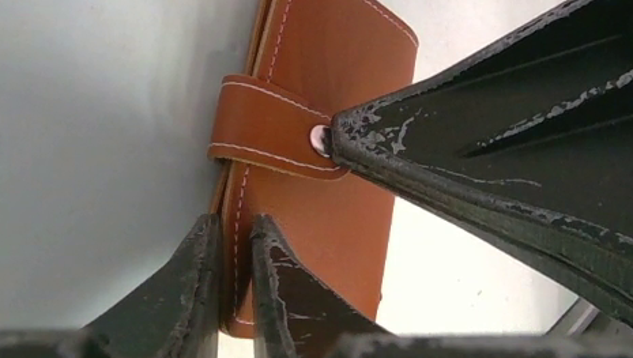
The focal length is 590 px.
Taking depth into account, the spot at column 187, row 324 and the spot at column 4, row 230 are 5.8 cm apart.
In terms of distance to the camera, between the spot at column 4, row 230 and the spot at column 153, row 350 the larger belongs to the spot at column 4, row 230.
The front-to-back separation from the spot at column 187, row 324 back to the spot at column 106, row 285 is 5.3 cm.
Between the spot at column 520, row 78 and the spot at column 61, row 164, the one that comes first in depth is the spot at column 61, row 164.
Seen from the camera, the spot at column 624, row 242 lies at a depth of 10.9 cm.
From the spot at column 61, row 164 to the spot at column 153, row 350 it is 7.0 cm.
